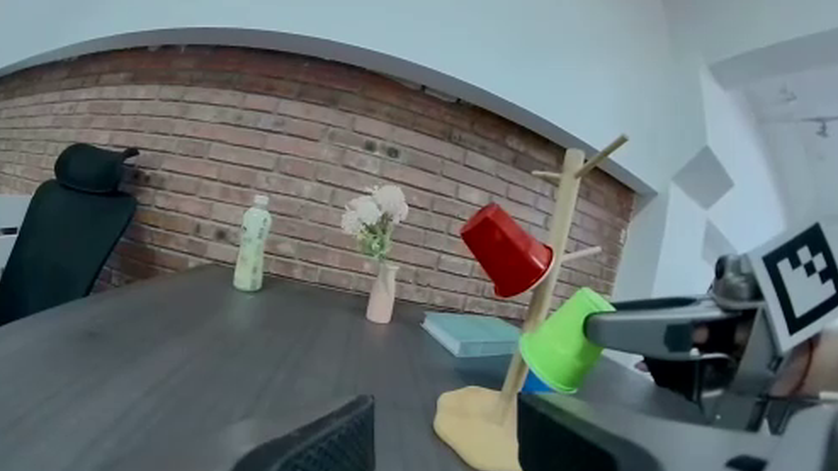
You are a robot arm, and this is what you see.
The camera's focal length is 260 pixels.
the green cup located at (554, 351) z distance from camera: 194 millimeters
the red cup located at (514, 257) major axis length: 85 millimeters
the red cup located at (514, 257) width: 52 millimeters
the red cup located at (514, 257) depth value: 227 millimeters
